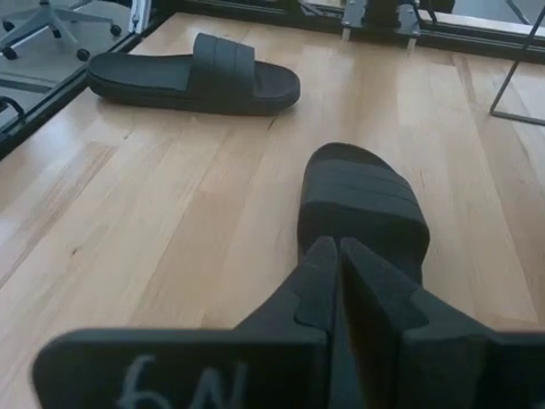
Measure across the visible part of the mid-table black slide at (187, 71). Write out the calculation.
True span ≈ 23.4 cm
Edges: (90, 62), (299, 82)
Span in the image = √((299 - 90)² + (82 - 62)²) = 210 px
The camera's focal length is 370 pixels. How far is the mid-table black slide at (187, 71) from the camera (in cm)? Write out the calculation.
Depth = focal length × true span / span in the image = 370 × 23.4 / 210 = 41.2 cm
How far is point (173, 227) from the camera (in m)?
0.298
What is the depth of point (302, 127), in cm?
41.3
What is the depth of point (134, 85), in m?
0.395
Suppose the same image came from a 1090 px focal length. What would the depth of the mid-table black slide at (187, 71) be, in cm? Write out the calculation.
Depth = focal length × true span / span in the image = 1090 × 23.4 / 210 = 121.5 cm
